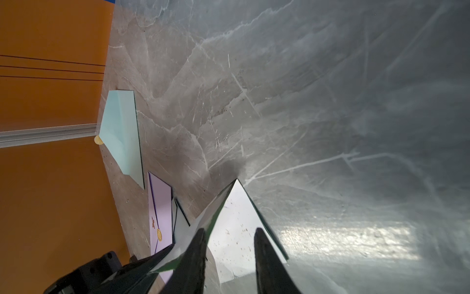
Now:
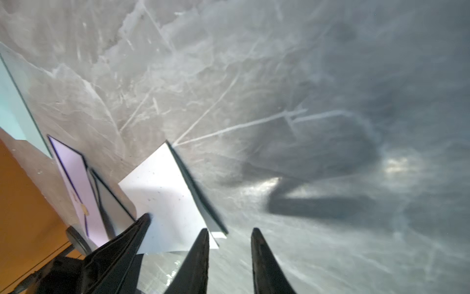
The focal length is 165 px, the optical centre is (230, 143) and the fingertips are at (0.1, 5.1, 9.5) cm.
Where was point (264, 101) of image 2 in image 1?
[326, 147]
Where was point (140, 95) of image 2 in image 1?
[231, 143]
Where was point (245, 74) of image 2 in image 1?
[312, 130]
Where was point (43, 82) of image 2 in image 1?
[160, 136]
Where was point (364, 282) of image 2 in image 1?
out of view
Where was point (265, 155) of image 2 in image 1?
[329, 187]
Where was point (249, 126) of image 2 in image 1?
[315, 164]
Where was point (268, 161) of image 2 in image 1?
[332, 191]
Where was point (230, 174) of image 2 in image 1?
[298, 202]
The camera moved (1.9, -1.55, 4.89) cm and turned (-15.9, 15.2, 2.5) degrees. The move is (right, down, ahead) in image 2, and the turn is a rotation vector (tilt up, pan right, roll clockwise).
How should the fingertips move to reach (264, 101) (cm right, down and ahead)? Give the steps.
Match in image 1: (326, 147)
Lens distortion: small, but non-square pixels can throw off triangulation
Estimated depth ~ 7.8 cm
Right of the camera = (x - centre x) * depth / focal length = (264 - 230) * 7.8 / 165 = 1.6 cm
Down from the camera = (y - centre y) * depth / focal length = (101 - 143) * 7.8 / 165 = -2.0 cm
From the fingertips = (right, down, depth) - fingertips = (1.6, -2.0, 7.8) - (0.1, 5.1, 9.5) = (1.5, -7.1, -1.7) cm
Between the fingers? no
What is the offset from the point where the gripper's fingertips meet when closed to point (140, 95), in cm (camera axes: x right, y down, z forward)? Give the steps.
Match in image 1: (231, 143)
Lens distortion: small
Without the rotation = (231, 143) rotated by (15.9, -15.2, -2.5) degrees = (184, 96)
Parallax in x = 184 - 140 = 44 px
Pixels from centre = 184 - 230 = -46 px
Depth = (focal length * move right - pixels from centre * move ahead) / parallax = (165 * 1.9 - (-46) * 4.89) / 44 = (313.5 - (-224.94)) / 44 = 538.44 / 44 = 12.2 cm
Right of the camera ~ -6.6 cm
Down from the camera ~ -3.3 cm
From the fingertips = (right, down, depth) - fingertips = (-6.6, -3.3, 12.2) - (0.1, 5.1, 9.5) = (-6.7, -8.4, 2.7) cm
Between the fingers? no
